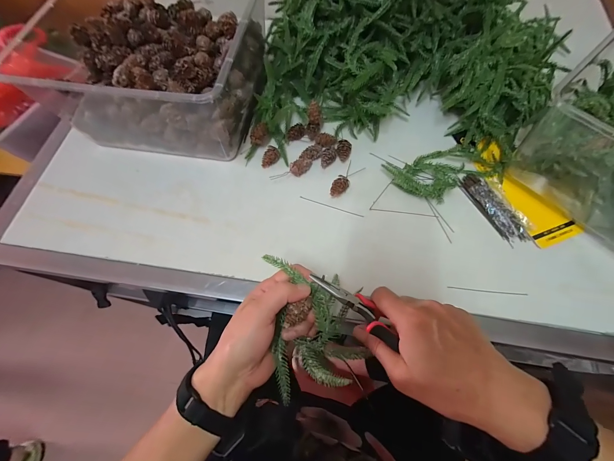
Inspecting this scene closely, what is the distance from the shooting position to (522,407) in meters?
0.182

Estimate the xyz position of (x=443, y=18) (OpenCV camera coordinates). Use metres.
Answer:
(0.220, -0.342, 0.445)

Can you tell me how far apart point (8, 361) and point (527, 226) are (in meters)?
1.481

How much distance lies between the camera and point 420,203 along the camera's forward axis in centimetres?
41.6

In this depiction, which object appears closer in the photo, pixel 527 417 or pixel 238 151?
pixel 527 417

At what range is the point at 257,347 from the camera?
0.788 ft

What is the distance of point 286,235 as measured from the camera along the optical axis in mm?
403

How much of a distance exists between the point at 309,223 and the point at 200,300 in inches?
13.11

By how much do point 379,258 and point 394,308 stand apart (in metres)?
0.153

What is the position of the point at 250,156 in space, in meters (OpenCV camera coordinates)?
(-0.094, -0.123, 0.455)

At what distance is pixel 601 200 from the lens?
37.6 cm

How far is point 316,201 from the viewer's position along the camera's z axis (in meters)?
0.422

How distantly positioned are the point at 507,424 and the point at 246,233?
1.113 feet

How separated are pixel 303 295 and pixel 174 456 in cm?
18.1

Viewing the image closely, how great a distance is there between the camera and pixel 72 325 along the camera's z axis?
40.04 inches

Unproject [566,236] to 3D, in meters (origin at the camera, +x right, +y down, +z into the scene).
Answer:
(0.362, 0.009, 0.384)

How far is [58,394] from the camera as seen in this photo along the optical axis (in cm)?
97.2

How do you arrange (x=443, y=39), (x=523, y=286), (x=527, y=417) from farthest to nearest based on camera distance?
(x=443, y=39) > (x=523, y=286) > (x=527, y=417)

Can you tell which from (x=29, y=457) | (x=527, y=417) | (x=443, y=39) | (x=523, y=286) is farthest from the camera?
(x=29, y=457)

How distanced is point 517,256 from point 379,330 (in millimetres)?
272

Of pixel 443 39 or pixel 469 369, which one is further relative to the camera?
pixel 443 39

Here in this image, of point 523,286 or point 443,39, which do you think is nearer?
point 523,286

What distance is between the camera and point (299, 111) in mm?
456
